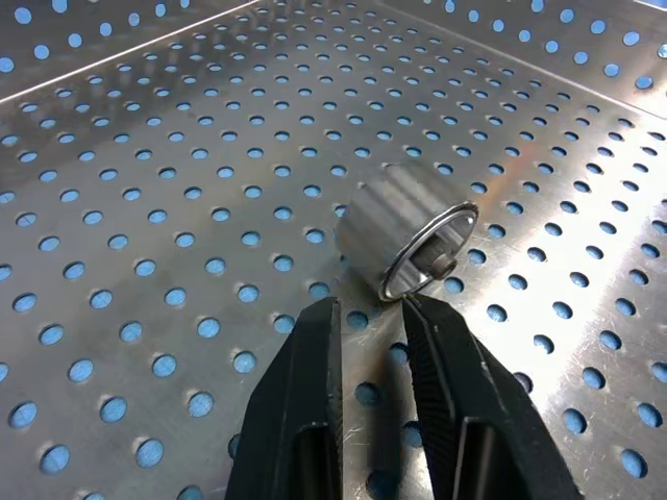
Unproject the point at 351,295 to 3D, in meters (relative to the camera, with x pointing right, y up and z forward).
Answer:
(0.005, -0.013, 0.126)

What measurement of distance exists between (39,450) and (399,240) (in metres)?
0.10

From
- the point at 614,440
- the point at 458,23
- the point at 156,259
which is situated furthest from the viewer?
the point at 458,23

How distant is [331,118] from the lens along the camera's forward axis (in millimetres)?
182

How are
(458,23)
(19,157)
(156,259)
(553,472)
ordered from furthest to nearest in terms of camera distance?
(458,23) → (19,157) → (156,259) → (553,472)

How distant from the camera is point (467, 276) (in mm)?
132

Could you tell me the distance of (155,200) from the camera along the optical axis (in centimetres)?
14.5

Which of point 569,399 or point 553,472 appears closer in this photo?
point 553,472

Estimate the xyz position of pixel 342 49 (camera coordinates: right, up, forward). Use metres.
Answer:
(0.004, 0.113, 0.225)

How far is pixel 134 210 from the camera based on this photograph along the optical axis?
142 millimetres

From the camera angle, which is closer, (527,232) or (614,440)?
(614,440)

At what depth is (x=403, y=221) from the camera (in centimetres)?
10.2

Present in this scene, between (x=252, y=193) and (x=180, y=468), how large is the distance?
9.3 centimetres

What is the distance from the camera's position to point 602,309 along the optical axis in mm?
129

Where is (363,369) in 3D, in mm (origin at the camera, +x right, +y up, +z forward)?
(8, -31, 111)

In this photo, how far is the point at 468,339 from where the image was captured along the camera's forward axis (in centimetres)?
7.7

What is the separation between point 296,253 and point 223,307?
0.03m

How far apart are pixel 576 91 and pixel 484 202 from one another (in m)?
0.11

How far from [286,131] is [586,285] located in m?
0.13

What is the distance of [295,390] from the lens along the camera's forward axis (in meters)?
0.07

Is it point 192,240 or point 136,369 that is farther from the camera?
point 192,240

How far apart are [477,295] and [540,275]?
0.083ft

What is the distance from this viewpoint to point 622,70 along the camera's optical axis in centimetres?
21.0
